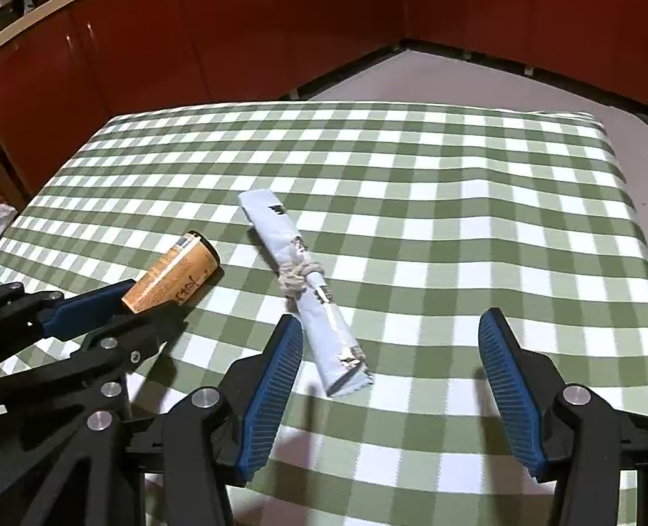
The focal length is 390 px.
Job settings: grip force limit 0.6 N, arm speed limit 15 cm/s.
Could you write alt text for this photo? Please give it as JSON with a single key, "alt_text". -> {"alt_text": "Black robot grippers with blue ridged pads over a green and white checked cloth, with a string-tied packet on the cloth and a small tan cylinder by the left gripper."}
So is the spot at (513, 346) further from the camera than 0.06 m, would you say? True or false? -> true
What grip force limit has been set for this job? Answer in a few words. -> 0.6 N
How far does the point at (175, 272) lie from the point of view of this shot? -> 0.172 m
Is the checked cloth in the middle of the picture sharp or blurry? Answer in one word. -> Sharp
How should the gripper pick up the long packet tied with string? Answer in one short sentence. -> Grip it gently across its narrow width near the tied middle so the wrapping isn't crushed.
